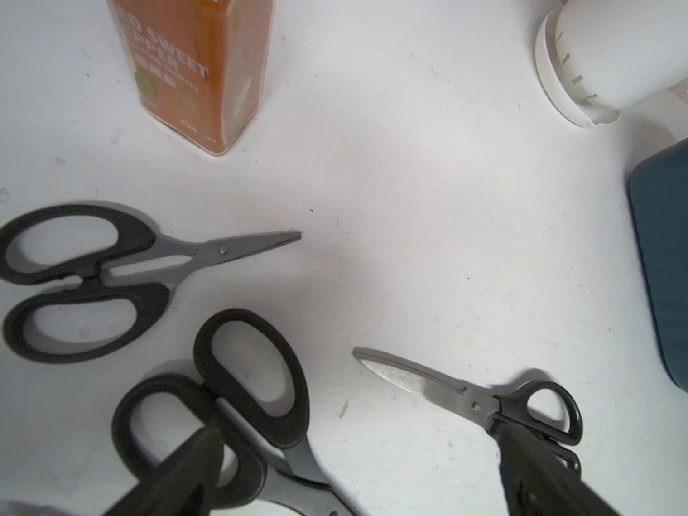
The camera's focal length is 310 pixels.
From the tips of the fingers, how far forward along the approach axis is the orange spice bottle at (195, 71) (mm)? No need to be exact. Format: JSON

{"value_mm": 65}

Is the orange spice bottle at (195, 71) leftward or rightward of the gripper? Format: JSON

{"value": "left"}

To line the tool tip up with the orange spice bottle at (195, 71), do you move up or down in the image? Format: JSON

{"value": "up"}

